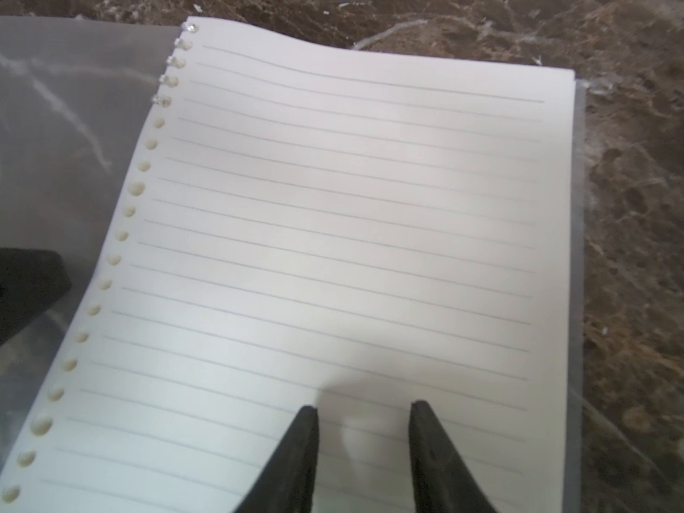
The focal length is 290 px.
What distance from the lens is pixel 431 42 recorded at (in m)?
0.138

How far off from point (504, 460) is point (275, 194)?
0.414 feet

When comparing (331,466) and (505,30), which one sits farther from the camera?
(505,30)

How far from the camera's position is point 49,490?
111mm

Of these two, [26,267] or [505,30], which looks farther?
[505,30]

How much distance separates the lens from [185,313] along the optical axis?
0.387 feet

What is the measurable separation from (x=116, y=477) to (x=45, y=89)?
0.594 feet

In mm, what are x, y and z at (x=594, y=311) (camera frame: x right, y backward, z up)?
(94, -100, -19)

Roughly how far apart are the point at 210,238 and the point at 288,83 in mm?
79

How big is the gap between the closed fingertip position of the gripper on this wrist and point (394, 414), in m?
0.013

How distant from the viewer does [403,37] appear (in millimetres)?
141

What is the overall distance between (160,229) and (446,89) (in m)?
0.140

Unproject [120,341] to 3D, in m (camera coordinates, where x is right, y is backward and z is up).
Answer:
(-0.087, -0.119, -0.031)

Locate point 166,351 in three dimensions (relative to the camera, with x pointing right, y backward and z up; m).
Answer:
(-0.067, -0.116, -0.034)

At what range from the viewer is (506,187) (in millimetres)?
115

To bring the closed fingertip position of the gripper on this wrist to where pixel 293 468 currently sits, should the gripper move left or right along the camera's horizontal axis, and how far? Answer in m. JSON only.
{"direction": "left", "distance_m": 0.019}

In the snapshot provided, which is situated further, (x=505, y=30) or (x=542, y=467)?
(x=505, y=30)

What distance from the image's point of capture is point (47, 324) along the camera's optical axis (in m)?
0.127

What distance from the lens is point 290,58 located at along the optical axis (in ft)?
0.476

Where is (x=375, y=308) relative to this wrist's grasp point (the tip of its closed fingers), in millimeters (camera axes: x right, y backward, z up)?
(6, -15, 32)

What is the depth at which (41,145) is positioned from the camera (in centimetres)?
15.2

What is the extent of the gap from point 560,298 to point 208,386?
0.445 feet

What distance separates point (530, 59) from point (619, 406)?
14.1cm

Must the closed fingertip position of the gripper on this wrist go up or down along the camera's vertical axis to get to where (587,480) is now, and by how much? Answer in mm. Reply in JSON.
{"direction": "down", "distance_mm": 19}

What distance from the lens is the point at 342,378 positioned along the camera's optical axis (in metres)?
0.106
